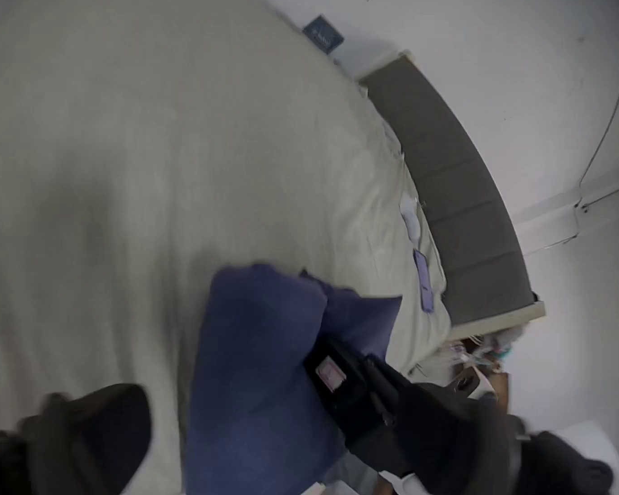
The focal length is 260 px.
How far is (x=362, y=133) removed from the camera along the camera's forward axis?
0.596m

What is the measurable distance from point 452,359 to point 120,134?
10.283ft

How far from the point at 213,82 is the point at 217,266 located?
205mm

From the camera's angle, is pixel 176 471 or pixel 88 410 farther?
pixel 176 471

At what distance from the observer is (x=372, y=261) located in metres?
0.395

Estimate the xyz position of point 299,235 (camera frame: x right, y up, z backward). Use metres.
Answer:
(-0.010, 0.012, -0.256)

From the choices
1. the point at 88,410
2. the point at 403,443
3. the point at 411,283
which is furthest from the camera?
the point at 411,283

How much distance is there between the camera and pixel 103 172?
0.375ft

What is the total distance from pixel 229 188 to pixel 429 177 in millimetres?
775

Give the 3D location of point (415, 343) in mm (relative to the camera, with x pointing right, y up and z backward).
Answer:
(220, -189, -471)

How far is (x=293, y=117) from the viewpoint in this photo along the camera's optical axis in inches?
13.19

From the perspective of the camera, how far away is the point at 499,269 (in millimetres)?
612

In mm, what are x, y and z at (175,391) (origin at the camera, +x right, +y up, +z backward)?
(-71, -78, -111)

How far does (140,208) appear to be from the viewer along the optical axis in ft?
0.425

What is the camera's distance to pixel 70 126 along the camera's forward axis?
99 mm

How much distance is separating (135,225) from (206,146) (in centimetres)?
9.8

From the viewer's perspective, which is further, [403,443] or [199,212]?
[199,212]

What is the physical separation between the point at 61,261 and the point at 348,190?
378 millimetres

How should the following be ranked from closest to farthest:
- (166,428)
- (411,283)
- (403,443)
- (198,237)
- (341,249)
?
(403,443) < (166,428) < (198,237) < (341,249) < (411,283)

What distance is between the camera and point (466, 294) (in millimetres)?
657

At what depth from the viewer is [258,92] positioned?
0.288m

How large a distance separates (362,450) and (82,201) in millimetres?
233

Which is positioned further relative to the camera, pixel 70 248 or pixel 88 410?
pixel 70 248
